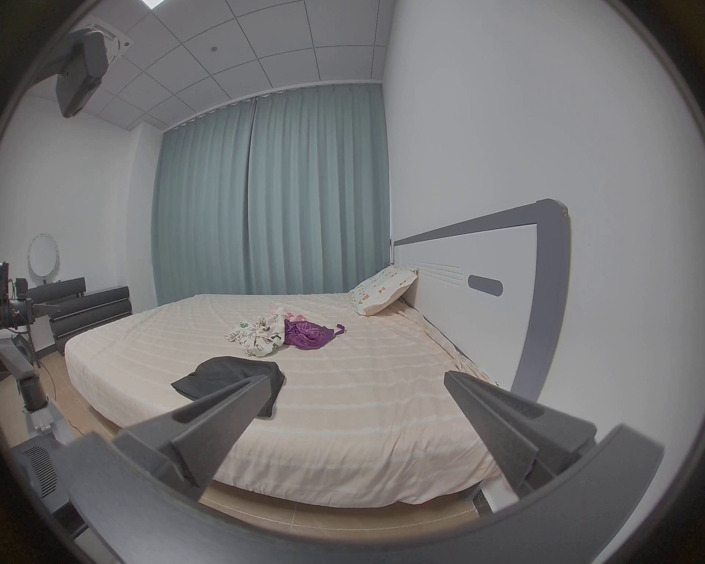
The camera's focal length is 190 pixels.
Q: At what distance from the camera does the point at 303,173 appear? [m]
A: About 1.878 m.
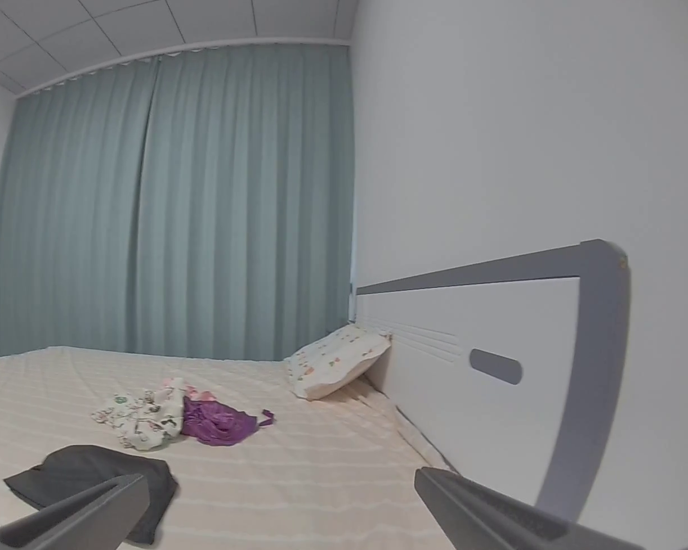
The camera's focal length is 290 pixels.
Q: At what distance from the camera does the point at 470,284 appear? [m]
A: About 0.627 m.
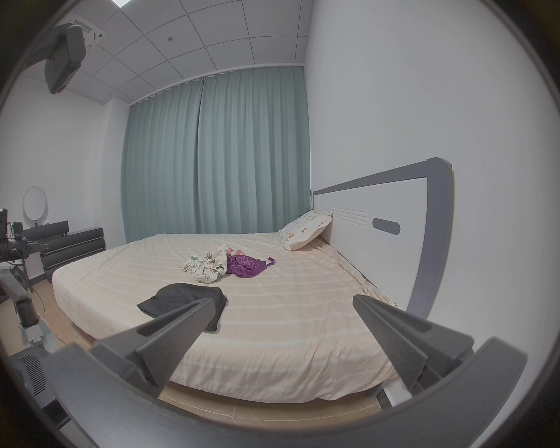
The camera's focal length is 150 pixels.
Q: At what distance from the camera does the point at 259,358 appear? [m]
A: About 0.300 m.
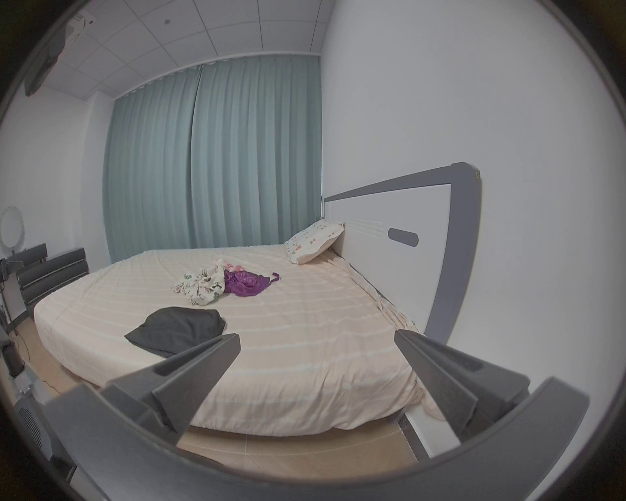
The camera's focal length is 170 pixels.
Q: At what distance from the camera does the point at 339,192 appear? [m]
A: About 1.213 m.
